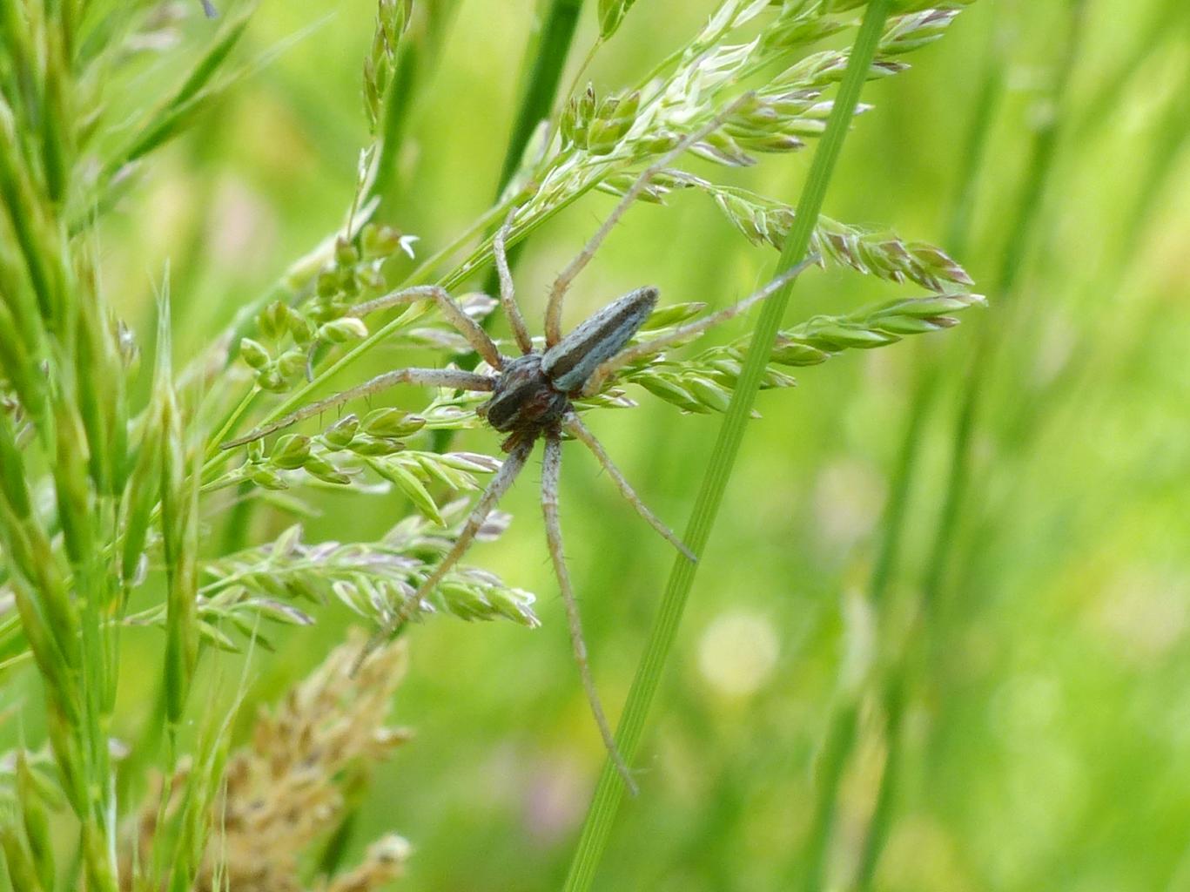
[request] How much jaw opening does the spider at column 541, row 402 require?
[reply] 0.026 meters
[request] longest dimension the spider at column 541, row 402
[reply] 0.040 meters
